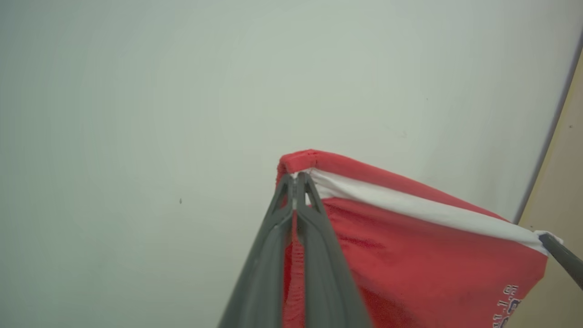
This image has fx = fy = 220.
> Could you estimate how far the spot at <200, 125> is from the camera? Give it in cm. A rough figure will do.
39
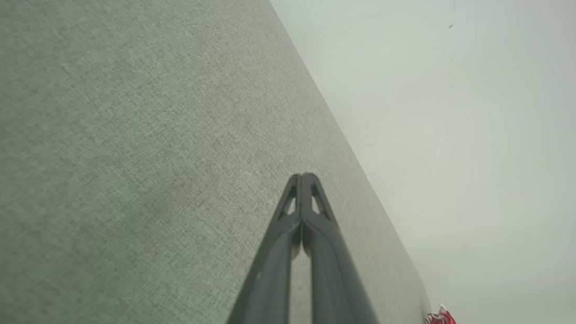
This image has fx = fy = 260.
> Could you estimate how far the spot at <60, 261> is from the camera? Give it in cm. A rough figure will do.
11
